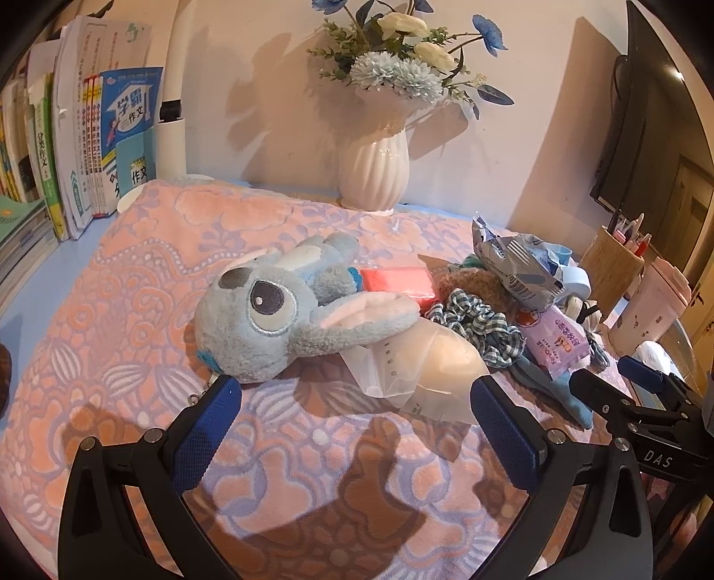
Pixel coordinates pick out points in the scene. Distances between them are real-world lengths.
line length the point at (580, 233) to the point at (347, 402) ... 702mm
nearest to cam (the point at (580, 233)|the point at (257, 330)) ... The point at (257, 330)
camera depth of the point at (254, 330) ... 119mm
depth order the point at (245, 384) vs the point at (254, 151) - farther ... The point at (254, 151)
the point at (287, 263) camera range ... 156mm
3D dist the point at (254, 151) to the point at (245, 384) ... 369mm
